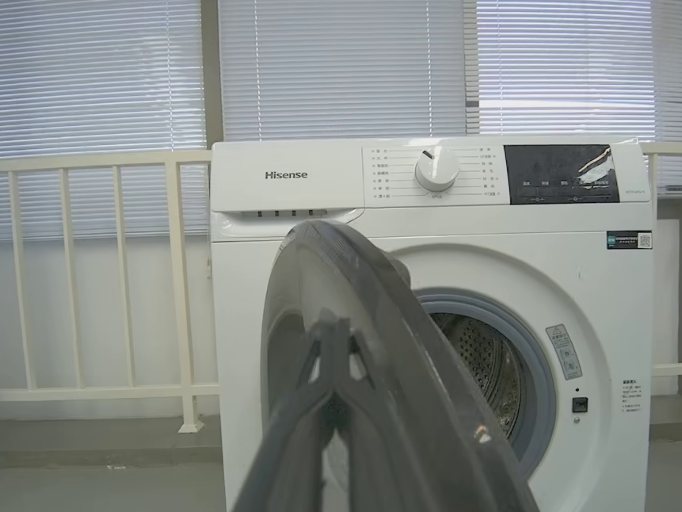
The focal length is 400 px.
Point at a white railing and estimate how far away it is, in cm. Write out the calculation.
Pixel: (185, 390)
Edges: (33, 157), (41, 400)
Span in pixels = √((41 - 33)² + (400 - 157)²) = 243 px
Real span ≈ 79.4 cm
Distance = focal length × real span / span in pixels = 400 × 79.4 / 243 = 130.7 cm
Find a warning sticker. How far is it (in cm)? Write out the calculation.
Pixel: (558, 336)
Edges: (554, 325), (575, 377)
Span in pixels = √((575 - 554)² + (377 - 325)²) = 56 px
Real span ≈ 7.7 cm
Distance = focal length × real span / span in pixels = 400 × 7.7 / 56 = 55.0 cm
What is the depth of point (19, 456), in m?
1.23
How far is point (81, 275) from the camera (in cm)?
128.6
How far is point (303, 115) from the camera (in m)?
1.31
